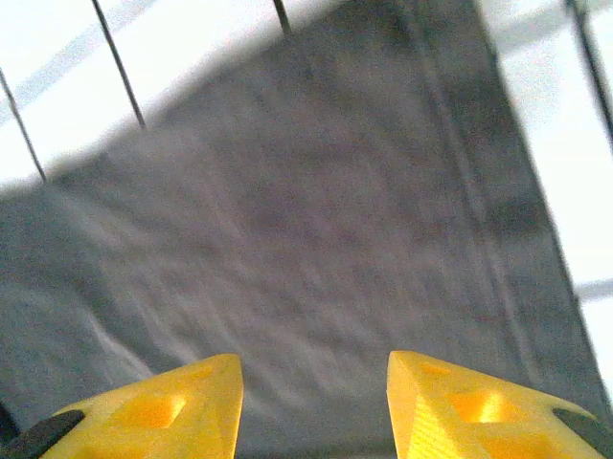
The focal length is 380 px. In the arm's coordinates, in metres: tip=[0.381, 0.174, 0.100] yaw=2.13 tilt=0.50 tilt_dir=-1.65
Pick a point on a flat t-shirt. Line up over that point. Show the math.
Flat t-shirt: pixel (306, 220)
Spot straight below the gripper: (390, 277)
Gap right in the picture ≈ -0.041 m
Gap up in the picture ≈ 0.025 m
Picture right, in the arm's axes = (cos(yaw), sin(yaw)) = (cos(2.13), sin(2.13)) = (-0.531, 0.848)
Picture up, in the arm's axes = (-sin(yaw), cos(yaw)) = (-0.848, -0.531)
Move = gap right × picture right + gap up × picture up = -0.041 × (-0.531, 0.848) + 0.025 × (-0.848, -0.531) = (0.001, -0.048) m
Goal = tip + move = (0.381, 0.174) + (0.001, -0.048) = (0.382, 0.126) m
Length of the move = √(0.001² + (-0.048)²) = 0.048 m
Lined up already (within 0.02 m)? 0.048 ≥ 0.02, so no
